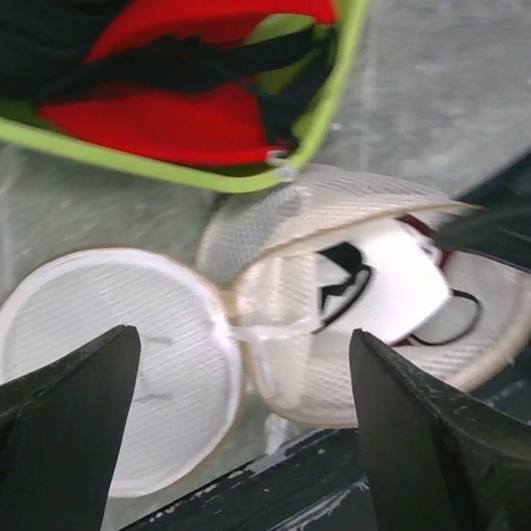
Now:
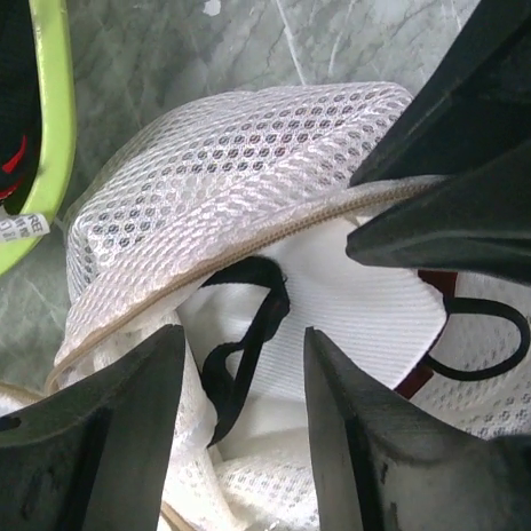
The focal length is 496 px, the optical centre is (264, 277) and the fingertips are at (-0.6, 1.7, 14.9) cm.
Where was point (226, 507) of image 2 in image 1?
[305, 383]
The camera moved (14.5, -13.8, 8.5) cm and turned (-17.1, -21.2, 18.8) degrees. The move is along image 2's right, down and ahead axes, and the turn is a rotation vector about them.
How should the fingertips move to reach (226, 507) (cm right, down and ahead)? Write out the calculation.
Same point in image 1: (305, 383)
Lens distortion: small
Without the rotation = (305, 383) rotated by (17.1, 21.2, -18.8) degrees = (512, 184)
Parallax in y = 184 - 507 = -323 px
Pixels from centre = 184 - 277 = -93 px
Depth = (focal length * move down - pixels from centre * move ahead) / parallax = (496 * (-13.8) - (-93) * 8.5) / (-323) = (-6844.8 - (-790.5)) / (-323) = -6054.3 / (-323) = 18.7 cm
Right of the camera = (x - centre x) * depth / focal length = (226 - 264) * 18.7 / 496 = -1.4 cm
Down from the camera = (y - centre y) * depth / focal length = (507 - 277) * 18.7 / 496 = 8.7 cm
Offset = (right, down, depth) - fingertips = (-1.4, 8.7, 18.7) - (-0.6, 1.7, 14.9) = (-0.8, 7.0, 3.8) cm
Would the fingertips close on that exact spot? no
